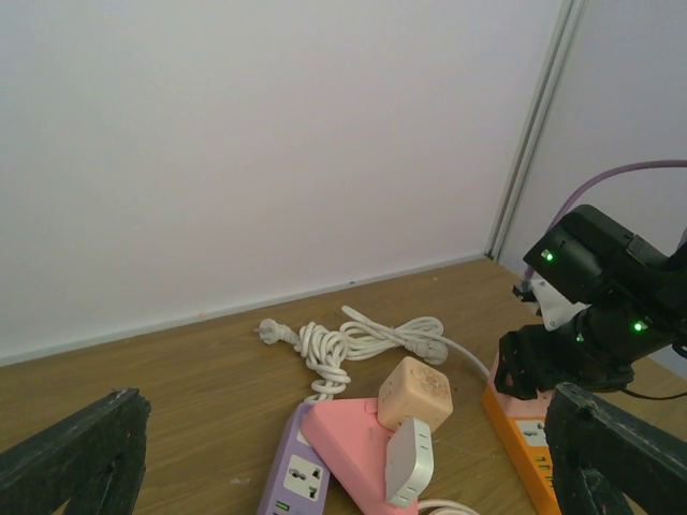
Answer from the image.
Input: Given the purple power strip at [296, 485], is the white adapter at [409, 471] left or right of it in the image?
Output: right
Input: moving the gripper 31 centimetres forward: do the fingertips end up short of the purple power strip at [296, 485]? Yes or no?
Output: No
Input: Which vertical direction in the image leads the gripper away from the white adapter at [409, 471]?
Output: up
